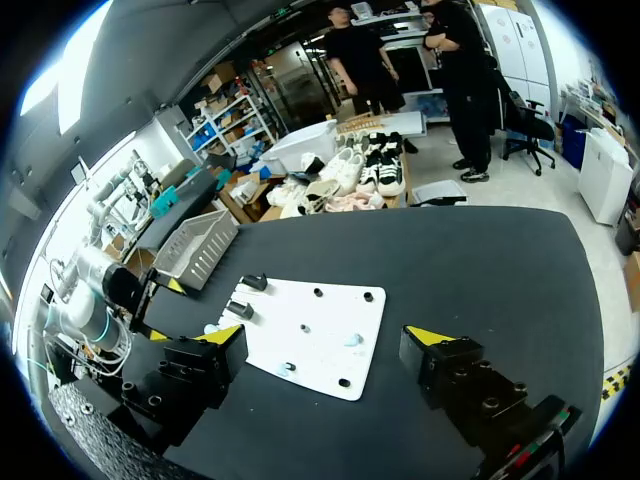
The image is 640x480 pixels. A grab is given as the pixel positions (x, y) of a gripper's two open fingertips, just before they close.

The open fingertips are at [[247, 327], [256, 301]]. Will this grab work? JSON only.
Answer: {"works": true}

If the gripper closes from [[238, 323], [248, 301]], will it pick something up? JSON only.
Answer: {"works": true}

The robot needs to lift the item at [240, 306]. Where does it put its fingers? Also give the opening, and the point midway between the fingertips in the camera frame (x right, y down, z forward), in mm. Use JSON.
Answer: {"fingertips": [[247, 323], [256, 304]], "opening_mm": 37, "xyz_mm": [-125, 109, 338]}

